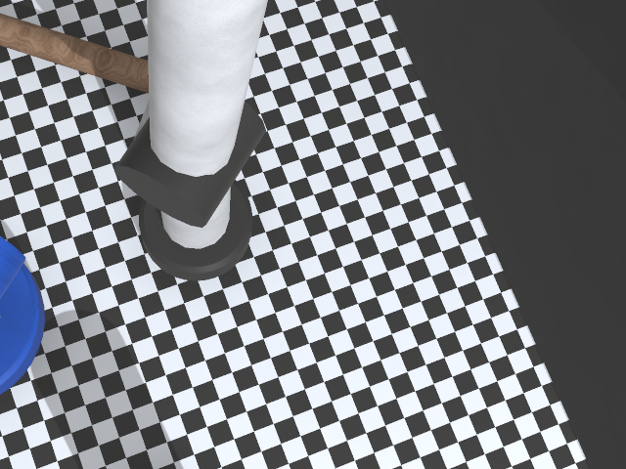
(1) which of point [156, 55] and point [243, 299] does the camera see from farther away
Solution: point [243, 299]
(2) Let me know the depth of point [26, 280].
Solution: about 77.0cm
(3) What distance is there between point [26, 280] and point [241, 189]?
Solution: about 17.4cm
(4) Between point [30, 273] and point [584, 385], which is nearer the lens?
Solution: point [30, 273]
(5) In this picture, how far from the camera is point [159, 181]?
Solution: about 60.8cm
